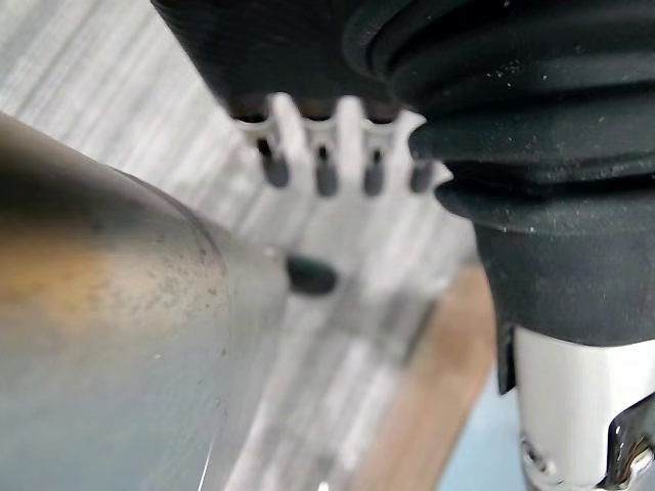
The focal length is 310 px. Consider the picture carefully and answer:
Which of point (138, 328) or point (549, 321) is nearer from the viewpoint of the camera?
point (549, 321)

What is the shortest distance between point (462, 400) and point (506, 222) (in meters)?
0.44

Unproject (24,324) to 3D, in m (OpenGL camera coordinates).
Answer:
(-0.077, -0.017, -0.075)

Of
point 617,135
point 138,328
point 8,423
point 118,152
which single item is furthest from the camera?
point 118,152

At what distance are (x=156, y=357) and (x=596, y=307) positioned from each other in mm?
129

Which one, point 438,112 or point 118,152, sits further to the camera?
point 118,152

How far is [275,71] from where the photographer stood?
0.269ft

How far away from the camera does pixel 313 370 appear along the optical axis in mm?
532

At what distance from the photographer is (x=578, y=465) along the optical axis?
0.321 feet

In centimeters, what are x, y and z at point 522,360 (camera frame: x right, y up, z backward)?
(5.2, -3.0, -8.7)

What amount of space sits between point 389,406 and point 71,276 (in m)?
0.57

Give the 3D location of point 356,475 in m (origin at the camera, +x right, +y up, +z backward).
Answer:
(0.035, -0.388, -0.548)

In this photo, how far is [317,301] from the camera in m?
0.53

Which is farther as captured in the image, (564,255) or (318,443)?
(318,443)

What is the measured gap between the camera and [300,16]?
0.06 metres

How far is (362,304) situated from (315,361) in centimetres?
12.8

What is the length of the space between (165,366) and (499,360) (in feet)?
0.38

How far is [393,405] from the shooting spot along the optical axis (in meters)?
0.56

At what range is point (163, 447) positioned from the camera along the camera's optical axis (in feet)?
0.39

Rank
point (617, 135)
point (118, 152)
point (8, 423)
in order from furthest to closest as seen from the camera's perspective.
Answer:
point (118, 152)
point (8, 423)
point (617, 135)

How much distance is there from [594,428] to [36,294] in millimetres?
153

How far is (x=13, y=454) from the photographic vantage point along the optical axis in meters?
0.07

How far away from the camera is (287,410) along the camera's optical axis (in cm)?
52.3
